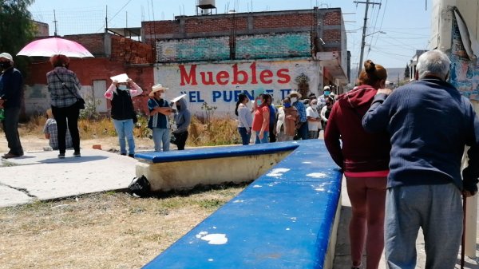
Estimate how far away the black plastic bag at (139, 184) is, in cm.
607.4
